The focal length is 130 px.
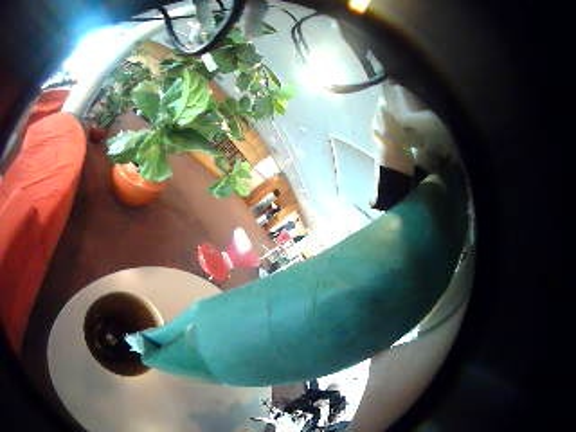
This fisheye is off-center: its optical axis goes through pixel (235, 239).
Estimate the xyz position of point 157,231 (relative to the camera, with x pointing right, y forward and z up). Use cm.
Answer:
(-96.5, 153.4, 10.0)

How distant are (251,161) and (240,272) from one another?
548.2 centimetres

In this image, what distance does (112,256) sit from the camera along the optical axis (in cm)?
90.7

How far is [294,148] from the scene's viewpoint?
3.509 m

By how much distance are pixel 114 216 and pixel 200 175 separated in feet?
12.162

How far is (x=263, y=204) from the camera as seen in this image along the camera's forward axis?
7273 mm

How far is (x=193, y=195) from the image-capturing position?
9.774 ft

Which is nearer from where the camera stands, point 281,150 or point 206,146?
point 206,146

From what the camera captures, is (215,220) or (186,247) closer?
(186,247)

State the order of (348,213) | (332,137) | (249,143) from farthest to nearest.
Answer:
(249,143), (348,213), (332,137)

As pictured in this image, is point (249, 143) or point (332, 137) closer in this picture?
point (332, 137)

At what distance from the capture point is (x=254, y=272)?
2930mm

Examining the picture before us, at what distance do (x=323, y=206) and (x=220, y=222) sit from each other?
12.462 feet

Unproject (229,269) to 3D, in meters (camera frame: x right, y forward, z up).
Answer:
(-0.063, 1.480, -0.333)

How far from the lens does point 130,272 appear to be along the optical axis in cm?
37.2

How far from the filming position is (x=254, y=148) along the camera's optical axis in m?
5.350

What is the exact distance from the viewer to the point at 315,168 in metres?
3.254

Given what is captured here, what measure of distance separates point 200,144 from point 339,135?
264.7 cm

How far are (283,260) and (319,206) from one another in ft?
9.061

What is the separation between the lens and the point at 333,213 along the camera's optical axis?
152.18 inches

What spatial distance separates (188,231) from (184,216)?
0.320m

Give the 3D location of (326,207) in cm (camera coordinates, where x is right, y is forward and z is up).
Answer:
(322.7, 412.0, 111.2)

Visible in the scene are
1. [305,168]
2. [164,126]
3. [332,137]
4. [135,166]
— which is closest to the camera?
[164,126]
